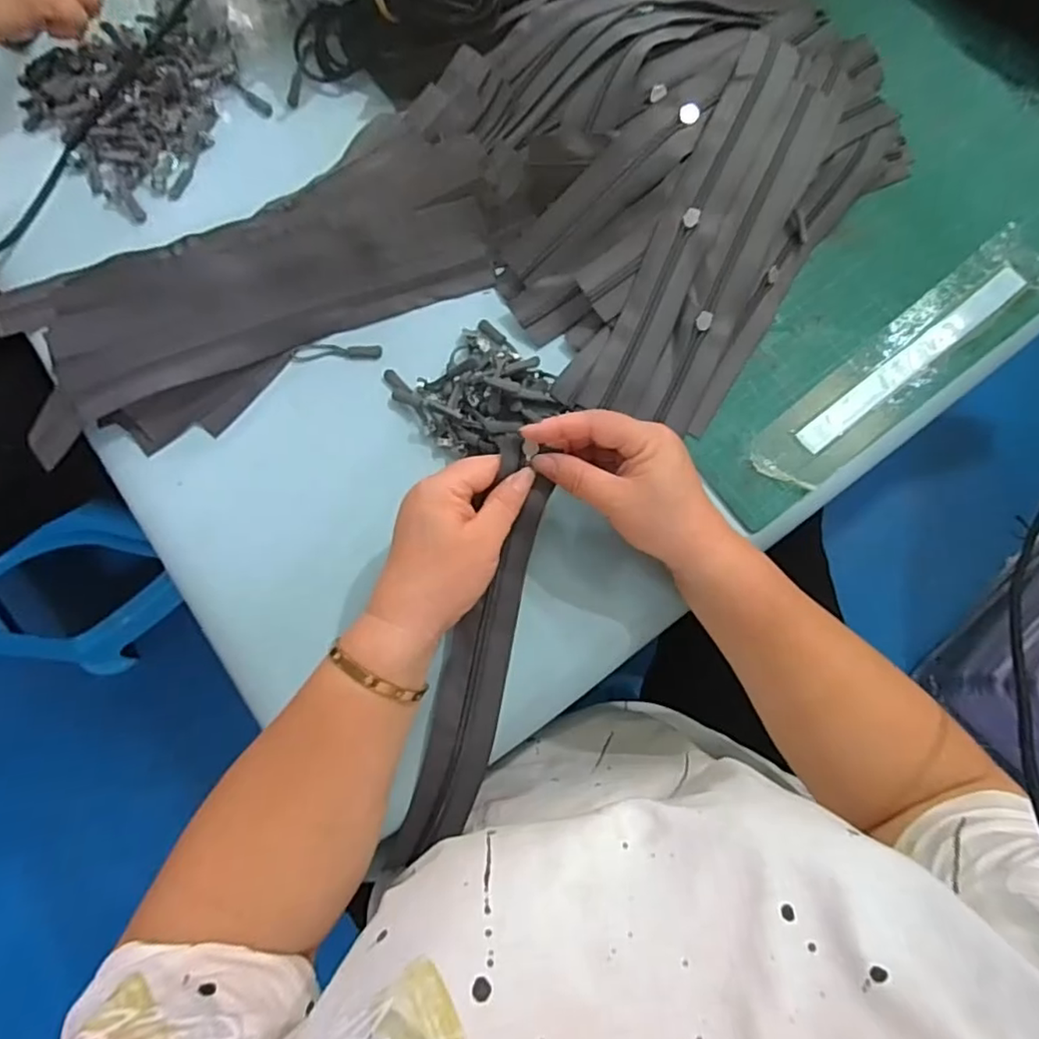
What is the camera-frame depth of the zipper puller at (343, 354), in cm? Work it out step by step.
Edge pixels: (294, 353), (382, 353)
Real size parallel to the image plane ≈ 6.4 cm
Size in pixels = 382 - 294 = 88 px
Focal length ≈ 620 px
Distance from the camera = focal length * real size / size in pixels = 620 * 6.4 / 88 = 45.1 cm
